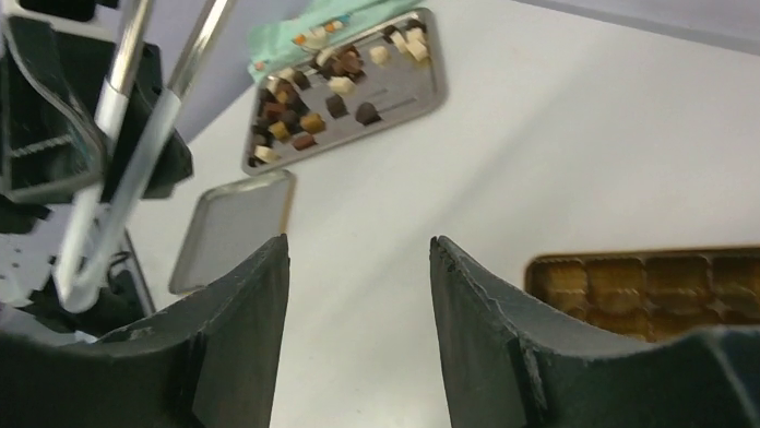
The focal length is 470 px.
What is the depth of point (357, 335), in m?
0.50
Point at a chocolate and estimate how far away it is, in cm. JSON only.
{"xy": [367, 114], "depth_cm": 69.2}
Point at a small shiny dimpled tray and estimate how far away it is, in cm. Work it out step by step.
Location: (367, 85)
Edges: (248, 133), (439, 53)
Apparent size = √((439 - 248)² + (133 - 53)²) = 207 px
Real size ≈ 33.6 cm
Depth = focal length · real size / apparent size = 470 · 33.6 / 207 = 76.3 cm
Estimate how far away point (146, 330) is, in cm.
7.6
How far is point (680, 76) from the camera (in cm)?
50.6
